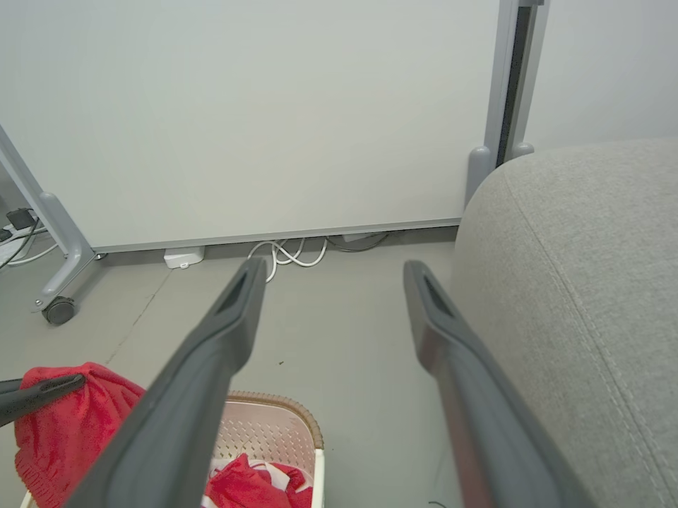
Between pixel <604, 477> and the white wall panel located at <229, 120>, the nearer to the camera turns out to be pixel <604, 477>.
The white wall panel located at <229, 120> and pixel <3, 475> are 71.0 centimeters apart.
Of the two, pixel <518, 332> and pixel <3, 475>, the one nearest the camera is pixel <518, 332>.
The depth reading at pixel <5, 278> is 95.6 centimeters.
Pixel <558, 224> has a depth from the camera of 29.0 centimeters.
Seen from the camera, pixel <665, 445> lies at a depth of 15.7 centimeters.
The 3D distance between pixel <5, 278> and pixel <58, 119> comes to 60.0 centimeters.
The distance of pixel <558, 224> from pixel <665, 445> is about 18.0 centimeters.
